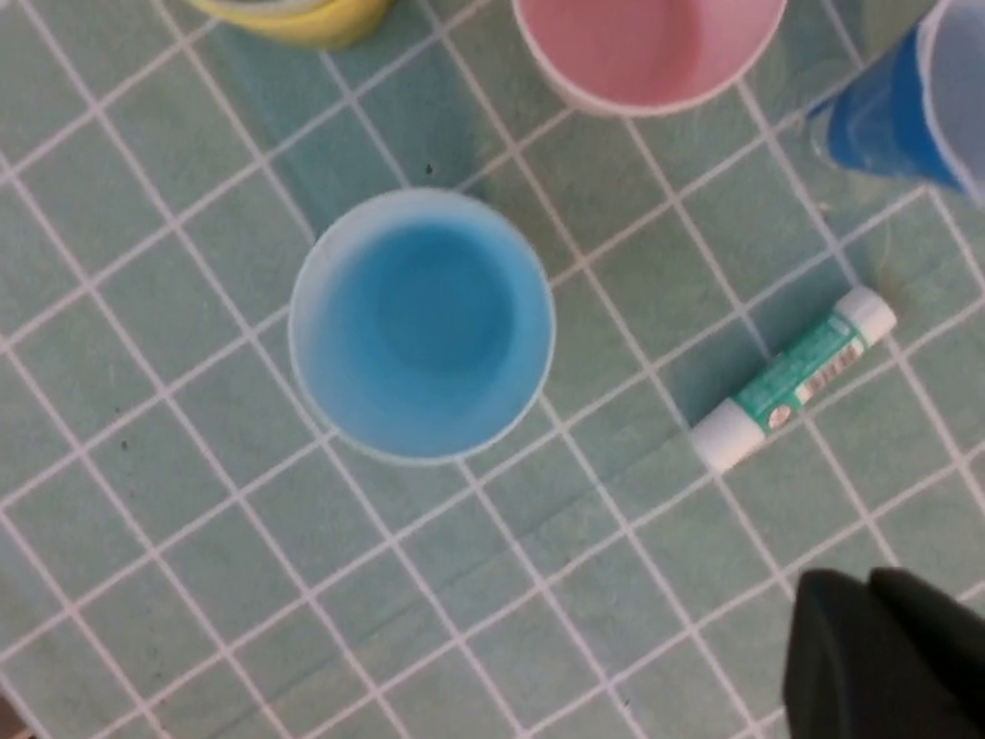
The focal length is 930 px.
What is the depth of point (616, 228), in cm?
35.6
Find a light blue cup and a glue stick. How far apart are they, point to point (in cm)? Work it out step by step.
Light blue cup: at (422, 322), depth ≈ 34.8 cm
Glue stick: at (761, 408), depth ≈ 34.5 cm
Difference across the image ≈ 13.0 cm
Depth difference = 34.8 - 34.5 = 0.3 cm
Total distance = sqrt(difference across the image^2 + depth difference^2) = sqrt(13.0^2 + 0.3^2) = 13.0 cm
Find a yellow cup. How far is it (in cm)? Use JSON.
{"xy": [336, 23], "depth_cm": 28.5}
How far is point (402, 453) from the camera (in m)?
0.28
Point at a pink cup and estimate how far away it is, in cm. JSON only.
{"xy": [621, 57], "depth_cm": 34.4}
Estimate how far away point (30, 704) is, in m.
0.38
